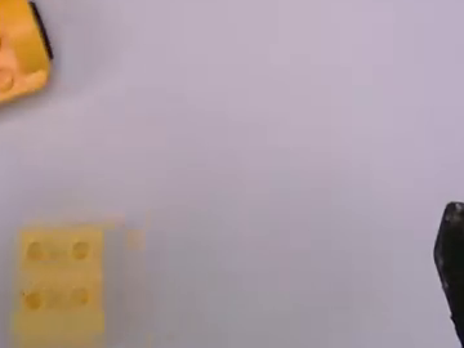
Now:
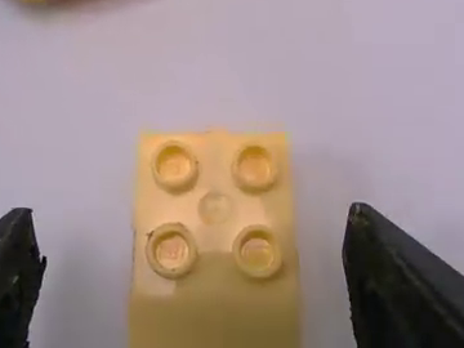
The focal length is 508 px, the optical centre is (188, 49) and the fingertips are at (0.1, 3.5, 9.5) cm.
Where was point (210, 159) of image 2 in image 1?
[58, 249]
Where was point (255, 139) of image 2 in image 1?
[82, 238]
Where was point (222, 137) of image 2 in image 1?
[65, 236]
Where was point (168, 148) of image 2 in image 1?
[34, 244]
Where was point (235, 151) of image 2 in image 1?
[71, 245]
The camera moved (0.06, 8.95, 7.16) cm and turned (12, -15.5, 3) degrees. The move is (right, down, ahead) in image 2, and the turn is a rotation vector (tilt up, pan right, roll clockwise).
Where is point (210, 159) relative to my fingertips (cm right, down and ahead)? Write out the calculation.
Match in image 1: (58, 249)
Lens distortion: small
Without the rotation = (58, 249) rotated by (-12, 15.5, -3) degrees = (206, 380)
Shift in y = 380 - 159 = 221 px
Pixels from centre = 380 - 49 = 331 px
Depth = (focal length * move down - pixels from centre * move ahead) / shift = (508 * 8.95 - 331 * 7.16) / 221 = (4546.6 - 2369.96) / 221 = 2176.64 / 221 = 9.8 cm
Right of the camera = (x - centre x) * depth / focal length = (210 - 188) * 9.8 / 508 = 0.4 cm
Down from the camera = (y - centre y) * depth / focal length = (159 - 49) * 9.8 / 508 = 2.1 cm
From the fingertips = (right, down, depth) - fingertips = (0.4, 2.1, 9.8) - (0.1, 3.5, 9.5) = (0.3, -1.4, 0.3) cm
If I closed now, would that point be between the fingertips? maybe
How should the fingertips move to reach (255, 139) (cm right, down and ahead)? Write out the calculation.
Match in image 1: (82, 238)
Lens distortion: small
Without the rotation = (82, 238) rotated by (-12, 15.5, -3) degrees = (231, 369)
Shift in y = 369 - 139 = 230 px
Pixels from centre = 369 - 49 = 320 px
Depth = (focal length * move down - pixels from centre * move ahead) / shift = (508 * 8.95 - 320 * 7.16) / 230 = (4546.6 - 2291.2) / 230 = 2255.4 / 230 = 9.8 cm
Right of the camera = (x - centre x) * depth / focal length = (255 - 188) * 9.8 / 508 = 1.3 cm
Down from the camera = (y - centre y) * depth / focal length = (139 - 49) * 9.8 / 508 = 1.7 cm
From the fingertips = (right, down, depth) - fingertips = (1.3, 1.7, 9.8) - (0.1, 3.5, 9.5) = (1.2, -1.8, 0.3) cm
If I closed now, would that point be between the fingertips? maybe
